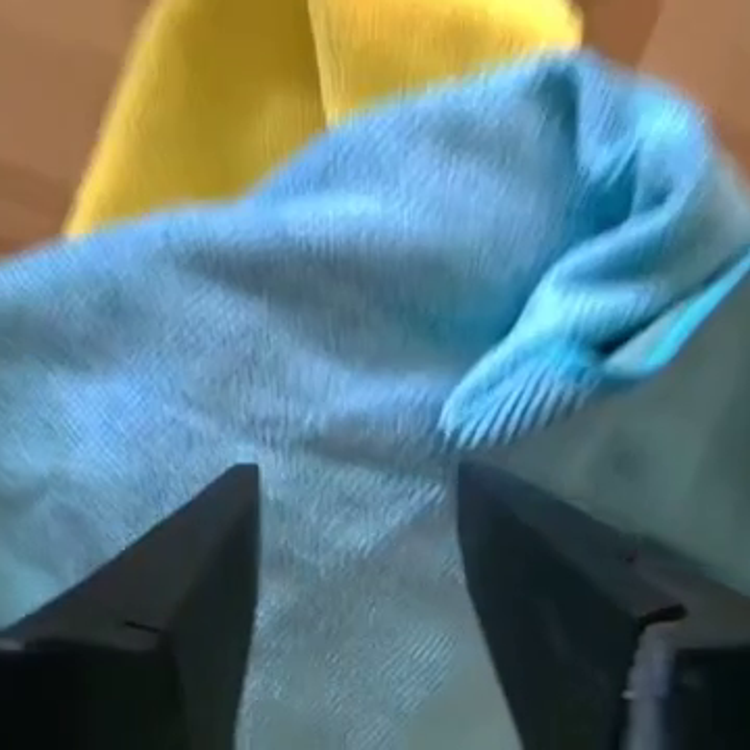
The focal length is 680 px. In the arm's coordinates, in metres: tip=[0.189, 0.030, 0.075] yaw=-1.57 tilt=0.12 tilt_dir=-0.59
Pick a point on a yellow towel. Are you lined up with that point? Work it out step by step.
Yellow towel: pixel (253, 96)
Going straight down, the gripper lands at: (349, 434)
Offset right in the picture ≈ -0.018 m
Offset up in the picture ≈ 0.069 m
Picture right, in the arm's axes = (cos(yaw), sin(yaw)) = (cos(-1.57), sin(-1.57)) = (0.001, -1.000)
Picture up, in the arm's axes = (-sin(yaw), cos(yaw)) = (1.000, 0.001)
Move = offset right * picture right + offset up * picture up = -0.018 * (0.001, -1.000) + 0.069 * (1.000, 0.001) = (0.069, 0.018) m
New position = tip + move = (0.189, 0.030) + (0.069, 0.018) = (0.258, 0.048) m
Length of the move = sqrt(0.069^2 + 0.018^2) = 0.071 m
Lined up (within 0.02 m)? 0.071 >= 0.02, so no
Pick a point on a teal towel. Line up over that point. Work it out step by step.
Teal towel: pixel (253, 376)
Going straight down, the gripper lands at: (349, 434)
Offset right in the picture ≈ -0.019 m
Offset up in the picture ≈ 0.011 m
Picture right, in the arm's axes = (cos(yaw), sin(yaw)) = (cos(-1.57), sin(-1.57)) = (0.001, -1.000)
Picture up, in the arm's axes = (-sin(yaw), cos(yaw)) = (1.000, 0.001)
Move = offset right * picture right + offset up * picture up = -0.019 * (0.001, -1.000) + 0.011 * (1.000, 0.001) = (0.011, 0.019) m
New position = tip + move = (0.189, 0.030) + (0.011, 0.019) = (0.200, 0.049) m
Length of the move = sqrt(0.011^2 + 0.019^2) = 0.022 m
Lined up already (within 0.02 m)? 0.022 >= 0.02, so no
